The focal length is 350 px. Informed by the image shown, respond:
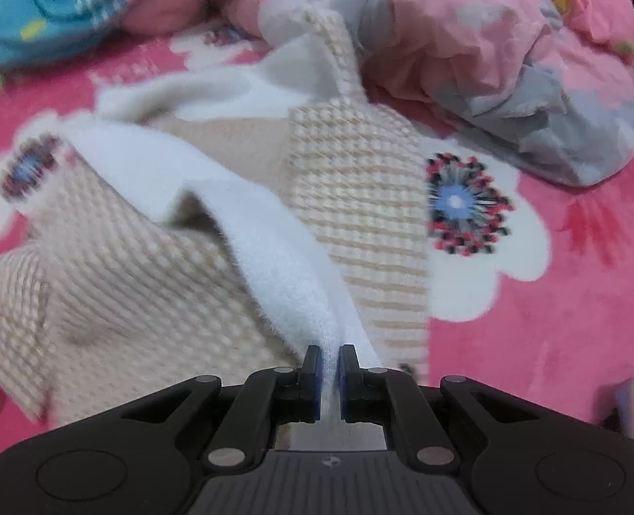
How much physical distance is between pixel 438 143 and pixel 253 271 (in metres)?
0.319

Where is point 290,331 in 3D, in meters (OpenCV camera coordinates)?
(-0.010, 0.028, 0.137)

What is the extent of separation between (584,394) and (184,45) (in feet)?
2.294

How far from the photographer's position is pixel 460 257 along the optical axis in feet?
1.062

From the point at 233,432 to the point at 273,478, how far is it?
15 millimetres

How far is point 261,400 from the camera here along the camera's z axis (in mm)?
76

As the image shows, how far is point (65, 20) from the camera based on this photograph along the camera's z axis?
14.44 inches

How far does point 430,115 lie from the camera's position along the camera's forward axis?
0.397 m

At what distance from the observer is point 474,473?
0.049 meters

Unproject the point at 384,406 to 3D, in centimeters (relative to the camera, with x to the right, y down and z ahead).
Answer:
(1.7, 3.7, 8.4)

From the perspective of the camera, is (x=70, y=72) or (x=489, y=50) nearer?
(x=489, y=50)

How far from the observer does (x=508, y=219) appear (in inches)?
13.47

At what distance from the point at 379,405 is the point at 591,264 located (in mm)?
378

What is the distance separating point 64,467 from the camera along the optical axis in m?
0.046

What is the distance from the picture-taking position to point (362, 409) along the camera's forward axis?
0.086 m

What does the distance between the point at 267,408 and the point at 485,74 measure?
32.1cm

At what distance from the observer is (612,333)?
11.34 inches

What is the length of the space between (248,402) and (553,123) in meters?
0.367

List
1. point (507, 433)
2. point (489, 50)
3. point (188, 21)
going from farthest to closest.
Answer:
point (188, 21) > point (489, 50) > point (507, 433)

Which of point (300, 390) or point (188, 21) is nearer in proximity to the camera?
point (300, 390)

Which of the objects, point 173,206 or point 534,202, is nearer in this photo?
point 173,206

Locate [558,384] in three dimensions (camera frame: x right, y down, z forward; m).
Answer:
(0.227, 0.118, 0.270)

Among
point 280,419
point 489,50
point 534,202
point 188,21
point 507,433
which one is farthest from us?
point 188,21
